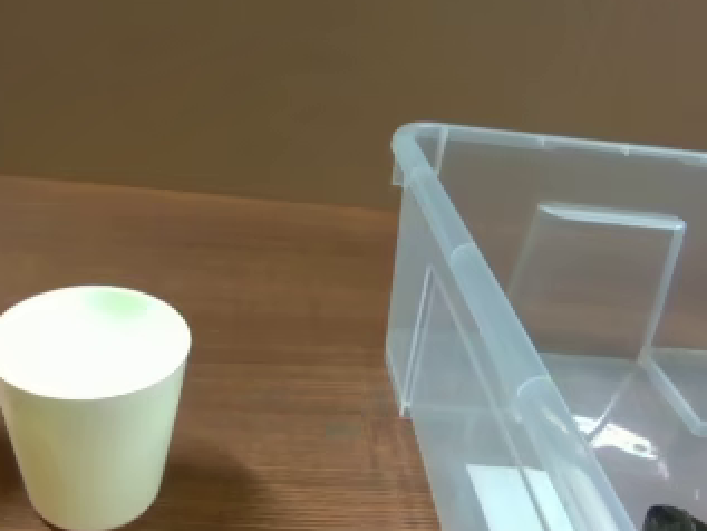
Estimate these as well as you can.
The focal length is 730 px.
Comparing the surface at column 705, row 257 with the surface at column 491, row 338, the nearer to the camera is the surface at column 491, row 338.
Seen from the camera, the surface at column 685, row 498 lies at a depth of 0.371 m.
From where the picture was taken, the surface at column 119, row 32 is about 0.539 m away.
The surface at column 643, row 217 lies at roughly 0.438 m from the camera.
Between the surface at column 634, row 123 and the surface at column 3, row 507, the one that comes first in depth is the surface at column 3, row 507.
A string stretched from the surface at column 119, row 32 to the surface at column 643, row 217 would measure 0.390 m.
Straight-line distance, the surface at column 3, row 507 to the surface at column 705, row 257: 0.410 m.
